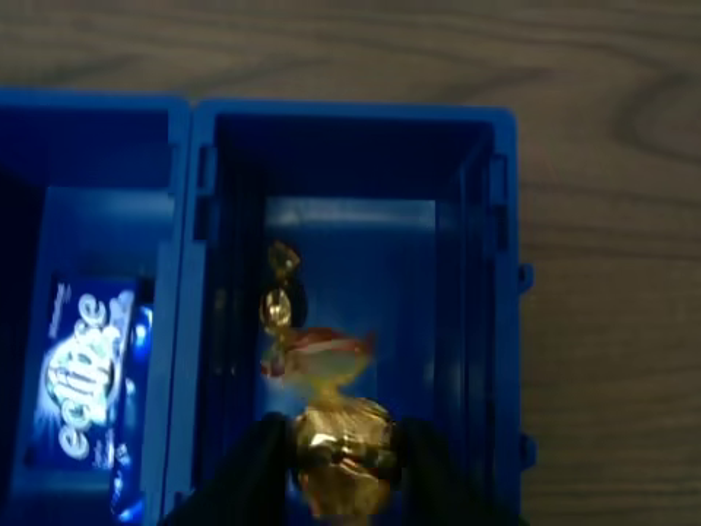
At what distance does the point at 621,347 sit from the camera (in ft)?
0.736

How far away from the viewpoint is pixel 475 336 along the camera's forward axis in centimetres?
15.8

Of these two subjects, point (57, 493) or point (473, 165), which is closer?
point (473, 165)

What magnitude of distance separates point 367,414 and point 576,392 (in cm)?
16.9

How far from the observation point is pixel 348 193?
0.220 metres

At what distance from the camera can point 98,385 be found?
184mm

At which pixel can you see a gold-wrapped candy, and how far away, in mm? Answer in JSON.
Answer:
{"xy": [343, 437], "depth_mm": 84}

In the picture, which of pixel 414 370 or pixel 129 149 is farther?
pixel 414 370

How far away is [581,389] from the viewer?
22.0cm

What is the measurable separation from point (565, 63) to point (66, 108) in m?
0.229

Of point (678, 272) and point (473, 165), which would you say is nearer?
point (473, 165)

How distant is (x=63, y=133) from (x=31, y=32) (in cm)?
11.4

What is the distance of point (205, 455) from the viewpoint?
14.1 centimetres

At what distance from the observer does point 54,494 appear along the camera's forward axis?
7.88 inches

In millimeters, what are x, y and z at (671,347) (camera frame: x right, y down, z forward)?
(153, 40, 225)

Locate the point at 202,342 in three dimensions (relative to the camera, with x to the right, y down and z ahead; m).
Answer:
(-0.042, 0.023, 0.137)

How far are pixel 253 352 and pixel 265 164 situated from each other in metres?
0.079

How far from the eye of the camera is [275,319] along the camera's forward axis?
8.12 inches
